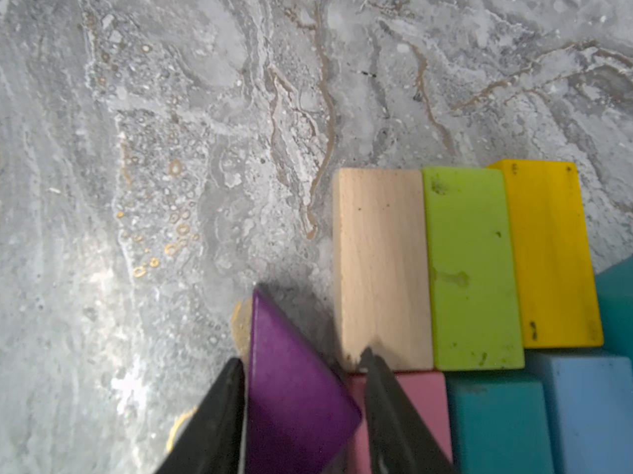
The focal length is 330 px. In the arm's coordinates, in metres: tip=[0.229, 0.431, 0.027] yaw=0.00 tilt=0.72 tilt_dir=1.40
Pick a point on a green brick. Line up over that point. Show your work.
Green brick: at (476, 323)
Where the gripper would land: (310, 377)
Gap right in the image ≈ 0.054 m
Gap up in the image ≈ 0.013 m
Image right, in the arm's axes = (cos(yaw), sin(yaw)) = (cos(0.00), sin(0.00)) = (1.000, 0.000)
Image up, in the arm's axes = (-sin(yaw), cos(yaw)) = (0.000, 1.000)
Move = gap right × image right + gap up × image up = 0.054 × (1.000, 0.000) + 0.013 × (0.000, 1.000) = (0.054, 0.013) m
Goal = tip + move = (0.229, 0.431) + (0.054, 0.013) = (0.283, 0.444) m
Distance to move = √(0.054² + 0.013²) = 0.056 m
Lined up before moving (within 0.02 m)? 0.056 ≥ 0.02, so no
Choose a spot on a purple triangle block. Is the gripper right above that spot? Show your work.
Purple triangle block: at (304, 418)
Where the gripper would land: (310, 377)
Gap right in the image ≈ -0.003 m
Gap up in the image ≈ -0.006 m
Image right, in the arm's axes = (cos(yaw), sin(yaw)) = (cos(0.00), sin(0.00)) = (1.000, 0.000)
Image up, in the arm's axes = (-sin(yaw), cos(yaw)) = (0.000, 1.000)
Move = gap right × image right + gap up × image up = -0.003 × (1.000, 0.000) + (-0.006) × (0.000, 1.000) = (-0.003, -0.006) m
Goal = tip + move = (0.229, 0.431) + (-0.003, -0.006) = (0.226, 0.425) m
Distance to move = √((-0.003)² + (-0.006)²) = 0.007 m
Lined up (within 0.02 m)? 0.007 < 0.02, so yes
